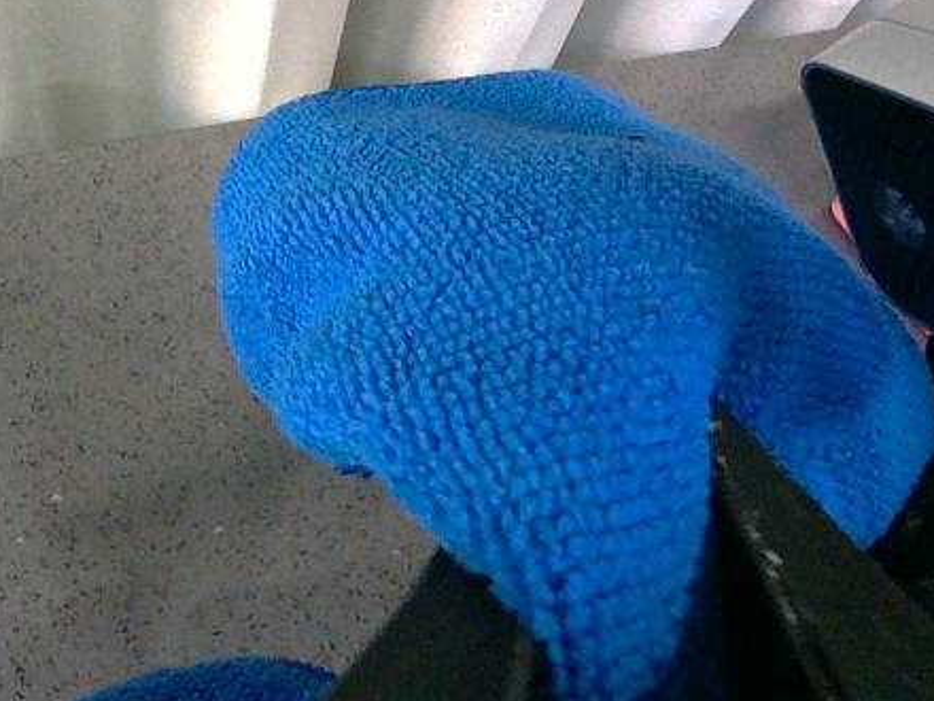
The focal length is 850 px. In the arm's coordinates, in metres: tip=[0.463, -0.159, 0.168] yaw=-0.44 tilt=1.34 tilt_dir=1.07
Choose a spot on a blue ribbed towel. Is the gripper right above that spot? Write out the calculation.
Blue ribbed towel: at (495, 283)
Spot straight below the gripper: (608, 416)
Offset right in the picture ~ -0.020 m
Offset up in the picture ~ -0.005 m (measured parallel to the ground, though from here the point appears above the landing spot)
Picture right, in the arm's axes = (cos(yaw), sin(yaw)) = (cos(-0.44), sin(-0.44)) = (0.905, -0.426)
Picture up, in the arm's axes = (-sin(yaw), cos(yaw)) = (0.426, 0.905)
Move = offset right * picture right + offset up * picture up = -0.020 * (0.905, -0.426) + (-0.005) * (0.426, 0.905) = (-0.020, 0.004) m
Target = tip + move = (0.463, -0.159) + (-0.020, 0.004) = (0.443, -0.155) m
Length of the move = sqrt((-0.020)**2 + 0.004**2) = 0.02040 m
Lined up (within 0.02 m)? 0.02040 >= 0.02, so no
